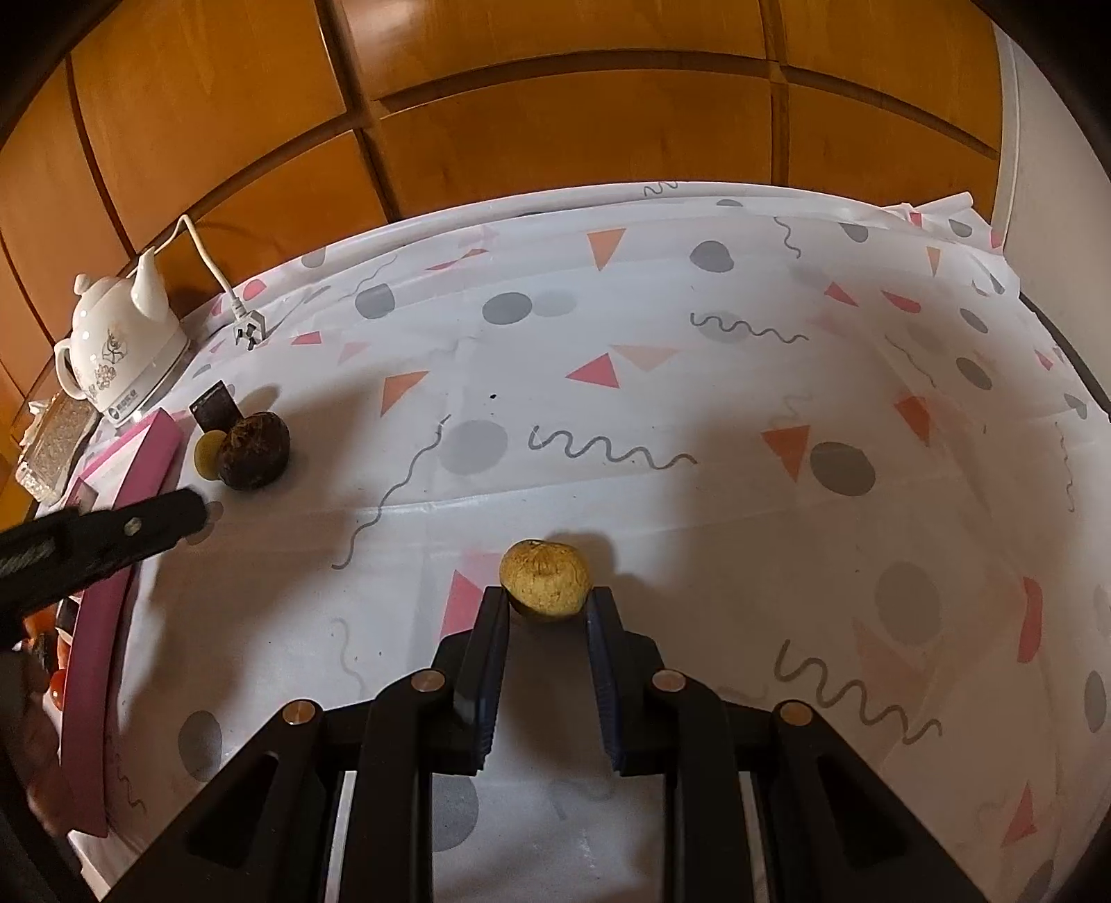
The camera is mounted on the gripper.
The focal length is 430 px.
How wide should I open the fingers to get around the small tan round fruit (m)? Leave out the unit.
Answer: 0.027
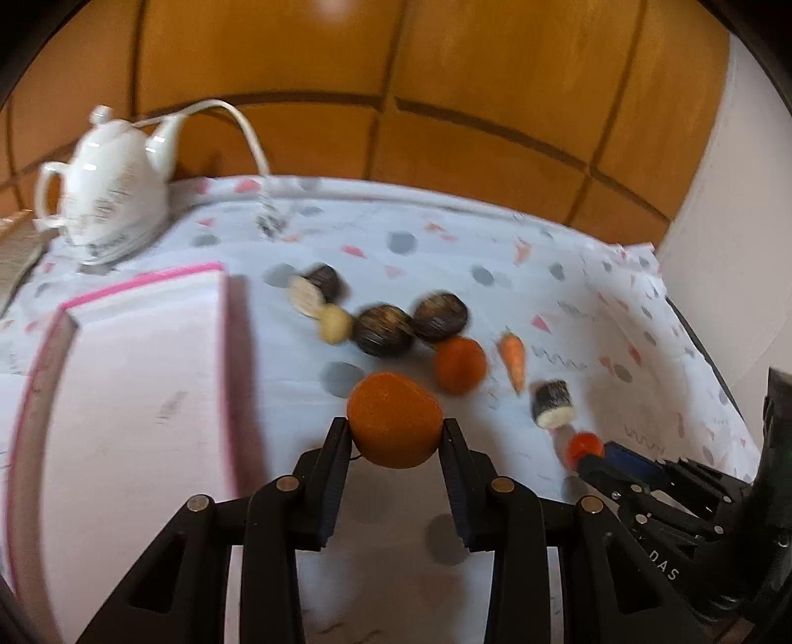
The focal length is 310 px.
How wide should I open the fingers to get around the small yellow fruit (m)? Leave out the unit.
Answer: 0.024
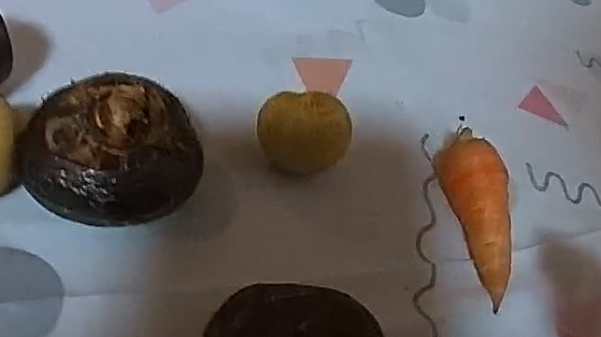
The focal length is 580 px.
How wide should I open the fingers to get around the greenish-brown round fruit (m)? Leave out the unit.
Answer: 0.028
